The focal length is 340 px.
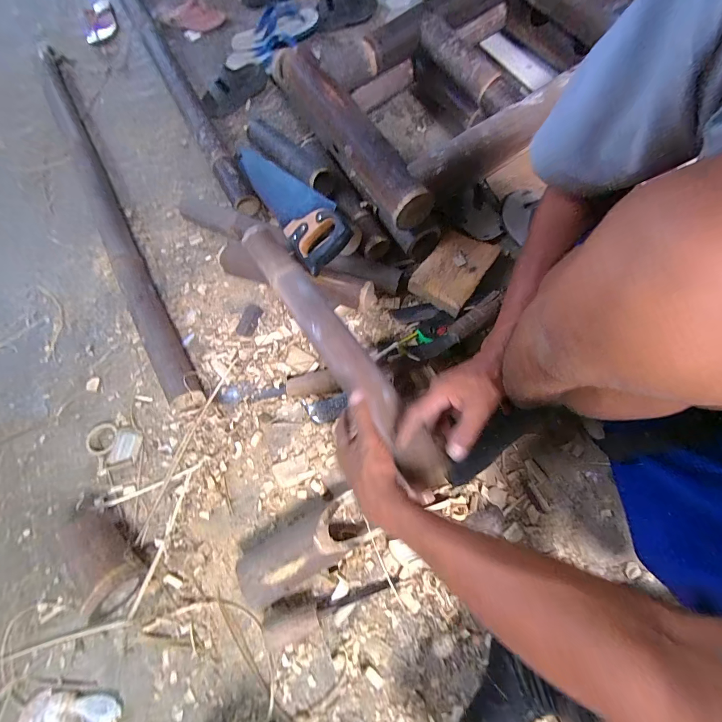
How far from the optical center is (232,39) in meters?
0.966

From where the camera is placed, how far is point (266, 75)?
90.3 centimetres

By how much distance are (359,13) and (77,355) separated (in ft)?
3.708

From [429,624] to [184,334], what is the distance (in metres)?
0.668

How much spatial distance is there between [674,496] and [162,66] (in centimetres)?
135.0

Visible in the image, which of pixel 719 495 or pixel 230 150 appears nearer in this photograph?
pixel 719 495

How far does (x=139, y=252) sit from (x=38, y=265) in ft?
0.752

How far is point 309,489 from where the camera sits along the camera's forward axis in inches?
22.81

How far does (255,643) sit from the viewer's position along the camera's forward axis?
51.1cm

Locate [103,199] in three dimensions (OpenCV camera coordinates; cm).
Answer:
(-58.1, -36.5, 77.2)

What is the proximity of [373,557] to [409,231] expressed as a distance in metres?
0.570

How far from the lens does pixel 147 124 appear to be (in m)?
0.871

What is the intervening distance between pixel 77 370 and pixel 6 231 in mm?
421

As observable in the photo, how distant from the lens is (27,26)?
0.963 meters

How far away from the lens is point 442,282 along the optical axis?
25.14 inches

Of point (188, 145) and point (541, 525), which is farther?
point (188, 145)

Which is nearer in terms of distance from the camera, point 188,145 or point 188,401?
point 188,401

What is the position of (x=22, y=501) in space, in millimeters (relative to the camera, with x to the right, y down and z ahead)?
(-599, 249, 607)

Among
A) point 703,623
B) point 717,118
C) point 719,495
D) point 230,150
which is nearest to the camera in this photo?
point 717,118

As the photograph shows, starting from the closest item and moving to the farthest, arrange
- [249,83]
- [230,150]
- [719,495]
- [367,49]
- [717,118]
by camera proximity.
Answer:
1. [717,118]
2. [719,495]
3. [367,49]
4. [230,150]
5. [249,83]

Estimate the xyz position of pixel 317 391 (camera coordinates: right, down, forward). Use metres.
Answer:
(-0.079, 0.055, 0.629)

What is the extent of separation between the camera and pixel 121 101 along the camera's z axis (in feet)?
2.980

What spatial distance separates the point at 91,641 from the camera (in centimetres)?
51.7
